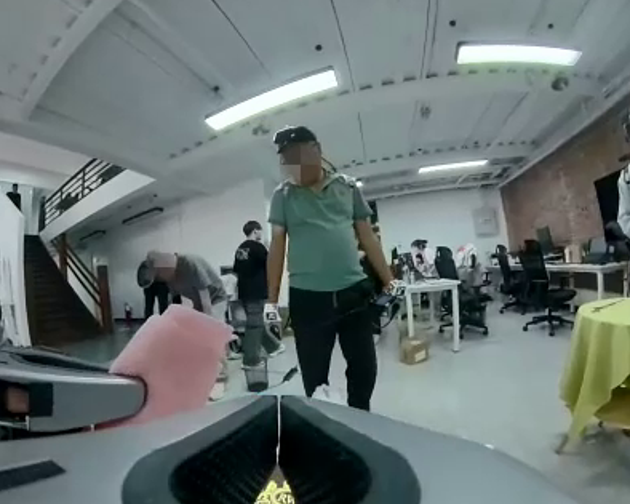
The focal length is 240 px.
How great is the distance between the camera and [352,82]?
2367 millimetres

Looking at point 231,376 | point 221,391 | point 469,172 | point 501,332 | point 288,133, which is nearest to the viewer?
point 288,133

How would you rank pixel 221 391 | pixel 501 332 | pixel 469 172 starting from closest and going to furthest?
pixel 221 391, pixel 501 332, pixel 469 172

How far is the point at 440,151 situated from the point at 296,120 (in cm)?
280.4

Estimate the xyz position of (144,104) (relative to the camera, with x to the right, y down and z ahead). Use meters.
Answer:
(-1.723, -1.615, 2.004)

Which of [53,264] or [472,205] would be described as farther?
[472,205]

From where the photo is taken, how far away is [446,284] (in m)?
2.481

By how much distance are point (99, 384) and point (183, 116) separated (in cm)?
314.4

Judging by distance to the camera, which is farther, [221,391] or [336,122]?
[336,122]

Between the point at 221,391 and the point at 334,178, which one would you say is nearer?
the point at 334,178

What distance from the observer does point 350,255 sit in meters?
1.103

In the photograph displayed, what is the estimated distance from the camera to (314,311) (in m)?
1.081

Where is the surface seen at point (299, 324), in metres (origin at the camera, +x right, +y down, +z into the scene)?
(-0.068, 0.340, 1.112)

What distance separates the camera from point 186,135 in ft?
9.000

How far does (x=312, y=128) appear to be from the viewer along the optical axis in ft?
10.481

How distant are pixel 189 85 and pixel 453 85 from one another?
108.09 inches

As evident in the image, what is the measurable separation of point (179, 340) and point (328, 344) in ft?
3.382

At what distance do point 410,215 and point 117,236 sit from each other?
261.64 inches

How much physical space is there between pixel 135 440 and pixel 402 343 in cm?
263.1

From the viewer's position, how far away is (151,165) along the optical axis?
300.5 centimetres

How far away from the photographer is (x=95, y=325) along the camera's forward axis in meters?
3.553

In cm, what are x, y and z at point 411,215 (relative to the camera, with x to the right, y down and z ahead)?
(205.5, -79.3, 509.3)

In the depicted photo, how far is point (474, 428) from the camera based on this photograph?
1.154 m
